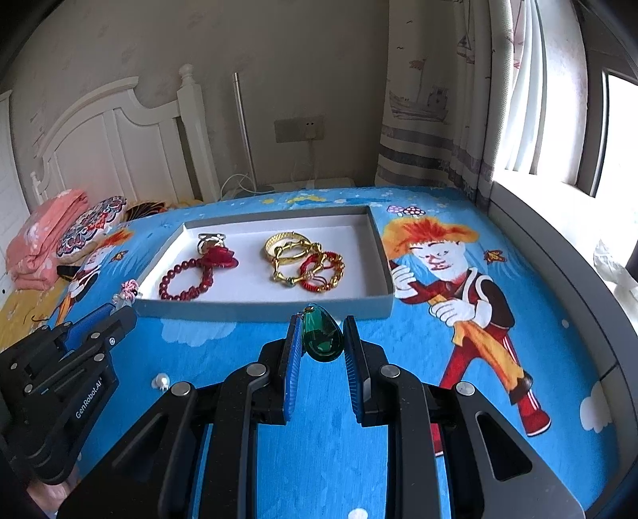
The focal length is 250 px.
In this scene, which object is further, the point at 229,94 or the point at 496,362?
the point at 229,94

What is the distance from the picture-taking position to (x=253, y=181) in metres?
0.836

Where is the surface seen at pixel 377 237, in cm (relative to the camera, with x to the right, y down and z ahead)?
(6.6, -3.0, 27.8)

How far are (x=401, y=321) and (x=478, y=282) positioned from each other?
11.6 cm

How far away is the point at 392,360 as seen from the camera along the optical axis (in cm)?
18.7

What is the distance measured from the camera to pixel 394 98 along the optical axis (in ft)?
1.710

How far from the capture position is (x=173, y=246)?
1.051ft

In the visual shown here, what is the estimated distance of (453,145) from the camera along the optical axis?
0.457 meters

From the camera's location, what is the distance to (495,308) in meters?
0.211

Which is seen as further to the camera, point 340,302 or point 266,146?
point 266,146

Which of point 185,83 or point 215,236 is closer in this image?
point 215,236

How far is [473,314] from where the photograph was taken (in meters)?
0.210

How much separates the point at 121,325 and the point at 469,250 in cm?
38.4

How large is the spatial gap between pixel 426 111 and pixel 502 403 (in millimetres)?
608

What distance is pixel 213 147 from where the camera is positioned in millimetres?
825

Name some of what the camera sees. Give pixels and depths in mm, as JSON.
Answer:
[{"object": "dark green teardrop pendant", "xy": [322, 335], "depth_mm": 125}]

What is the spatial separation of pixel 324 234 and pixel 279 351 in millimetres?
252

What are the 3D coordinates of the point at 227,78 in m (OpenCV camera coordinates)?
(-0.340, -0.678, 0.661)
